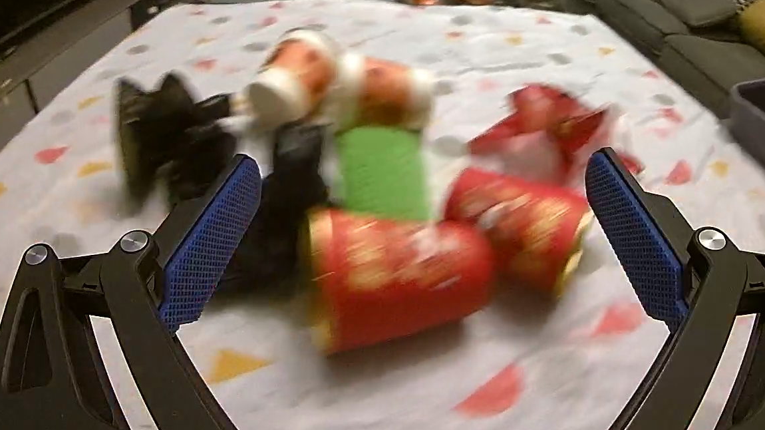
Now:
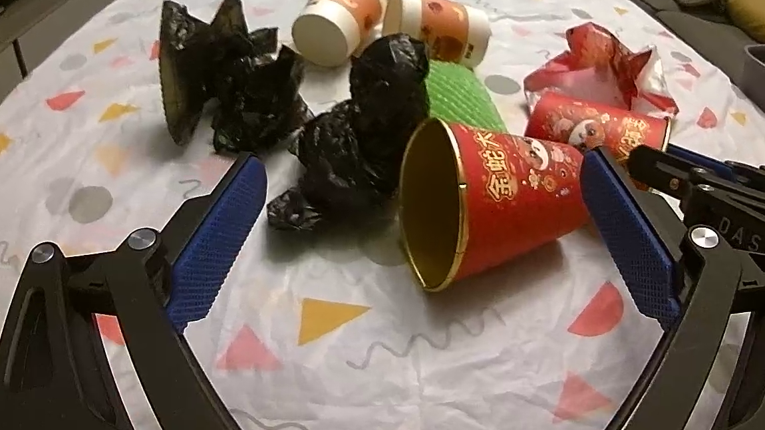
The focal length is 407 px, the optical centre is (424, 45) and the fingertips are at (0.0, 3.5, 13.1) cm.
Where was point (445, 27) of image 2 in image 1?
[383, 94]
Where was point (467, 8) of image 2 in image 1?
[414, 70]
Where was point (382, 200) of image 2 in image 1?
[290, 268]
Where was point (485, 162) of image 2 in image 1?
[356, 253]
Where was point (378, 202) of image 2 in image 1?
[287, 270]
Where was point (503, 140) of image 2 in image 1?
[388, 229]
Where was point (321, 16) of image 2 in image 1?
[270, 83]
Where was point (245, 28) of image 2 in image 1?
[192, 100]
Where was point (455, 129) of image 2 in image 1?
[335, 219]
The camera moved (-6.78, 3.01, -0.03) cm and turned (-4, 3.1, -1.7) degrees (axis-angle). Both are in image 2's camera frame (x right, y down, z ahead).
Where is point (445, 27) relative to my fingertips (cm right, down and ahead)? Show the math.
In image 1: (383, 94)
Lens distortion: small
Without the rotation = (383, 94) rotated by (4, -3.1, 1.7) degrees = (360, 64)
Shift in x = 360 − 445 = -85 px
Pixels from centre = 360 − 424 = -64 px
Depth = (focal length × move right − pixels from centre × move ahead) / shift = (407 × (-6.78) − (-64) × (-0.03)) / (-85) = (-2759.46 − 1.92) / (-85) = -2761.38 / (-85) = 32.5 cm
Right of the camera = (x − centre x) × depth / focal length = (445 − 424) × 32.5 / 407 = 1.7 cm
Down from the camera = (y − centre y) × depth / focal length = (27 − 45) × 32.5 / 407 = -1.4 cm
From the fingertips = (right, down, depth) − fingertips = (1.7, -1.4, 32.5) − (0.0, 3.5, 13.1) = (1.7, -4.9, 19.4) cm
Would closing now pinch that exact spot? no
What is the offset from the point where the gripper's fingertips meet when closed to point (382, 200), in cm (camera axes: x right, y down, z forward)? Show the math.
In image 1: (290, 268)
Lens distortion: too large to triangulate
Depth ≈ 19.6 cm
Right of the camera ≈ -2.1 cm
Down from the camera ≈ 7.9 cm
From the fingertips = (right, down, depth) − fingertips = (-2.1, 7.9, 19.6) − (0.0, 3.5, 13.1) = (-2.1, 4.4, 6.5) cm
Would closing now pinch that exact spot? no
